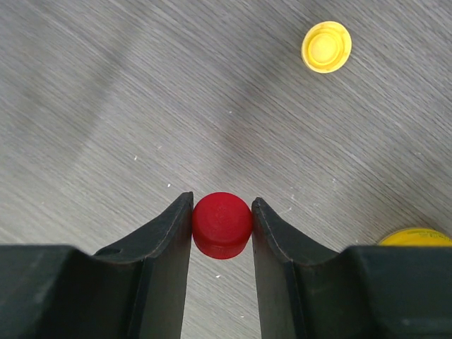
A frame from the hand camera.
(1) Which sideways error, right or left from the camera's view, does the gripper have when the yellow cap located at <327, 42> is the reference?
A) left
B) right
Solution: A
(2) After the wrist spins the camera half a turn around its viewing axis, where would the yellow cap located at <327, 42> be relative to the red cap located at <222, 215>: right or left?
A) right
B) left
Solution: B
